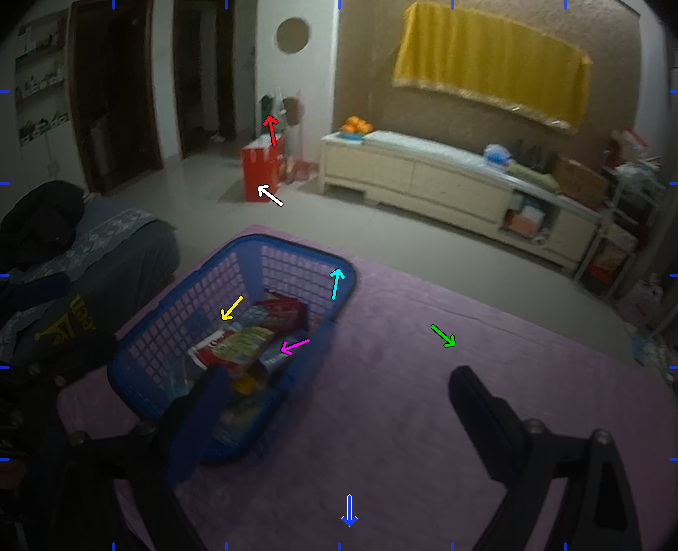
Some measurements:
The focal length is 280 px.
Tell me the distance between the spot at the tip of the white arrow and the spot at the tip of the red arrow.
approximately 26.8 inches
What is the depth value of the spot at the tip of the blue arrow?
approximately 8.1 inches
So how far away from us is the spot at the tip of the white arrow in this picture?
approximately 63.6 inches
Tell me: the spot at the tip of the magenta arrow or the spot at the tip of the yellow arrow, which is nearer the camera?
the spot at the tip of the magenta arrow
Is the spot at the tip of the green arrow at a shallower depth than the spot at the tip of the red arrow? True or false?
true
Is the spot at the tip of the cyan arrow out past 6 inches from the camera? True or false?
true
